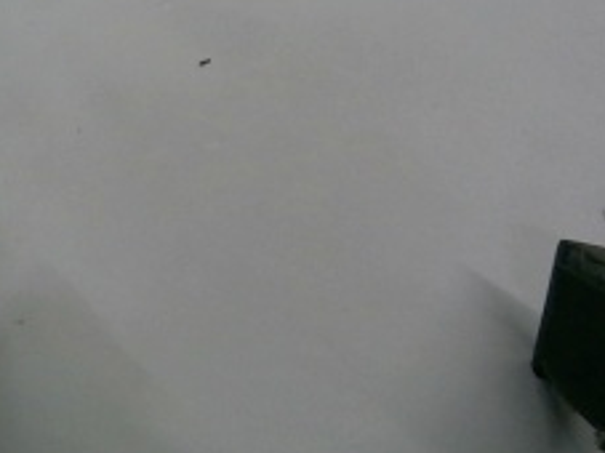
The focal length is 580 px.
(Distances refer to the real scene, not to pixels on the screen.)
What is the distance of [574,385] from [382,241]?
3.8cm

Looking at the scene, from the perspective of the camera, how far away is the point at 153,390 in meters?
0.092

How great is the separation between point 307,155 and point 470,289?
0.126ft

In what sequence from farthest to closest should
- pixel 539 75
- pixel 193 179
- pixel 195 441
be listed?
1. pixel 539 75
2. pixel 193 179
3. pixel 195 441

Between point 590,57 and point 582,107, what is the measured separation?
1.5 centimetres

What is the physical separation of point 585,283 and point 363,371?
35 mm

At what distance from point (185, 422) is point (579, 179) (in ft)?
0.289

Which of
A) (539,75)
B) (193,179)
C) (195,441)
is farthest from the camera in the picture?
(539,75)

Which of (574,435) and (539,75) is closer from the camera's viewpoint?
(574,435)

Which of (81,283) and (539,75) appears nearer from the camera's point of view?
(81,283)

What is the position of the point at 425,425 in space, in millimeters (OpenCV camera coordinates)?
(19, 32, 97)

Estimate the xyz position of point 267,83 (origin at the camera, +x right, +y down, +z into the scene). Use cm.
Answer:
(-0.8, -3.0, 12.2)

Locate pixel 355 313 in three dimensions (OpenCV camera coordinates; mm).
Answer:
(9, 15, 103)

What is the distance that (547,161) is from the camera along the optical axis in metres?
0.124

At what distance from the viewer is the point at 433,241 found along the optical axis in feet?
0.367

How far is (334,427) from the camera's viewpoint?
0.094 metres

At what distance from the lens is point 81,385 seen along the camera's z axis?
3.54 inches

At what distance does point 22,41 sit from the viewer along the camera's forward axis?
11.9 cm

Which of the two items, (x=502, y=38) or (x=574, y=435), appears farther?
(x=502, y=38)

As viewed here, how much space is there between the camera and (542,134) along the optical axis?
0.417ft

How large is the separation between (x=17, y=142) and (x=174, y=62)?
0.037 meters

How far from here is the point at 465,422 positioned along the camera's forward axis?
98mm

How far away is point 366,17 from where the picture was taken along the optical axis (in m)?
0.135
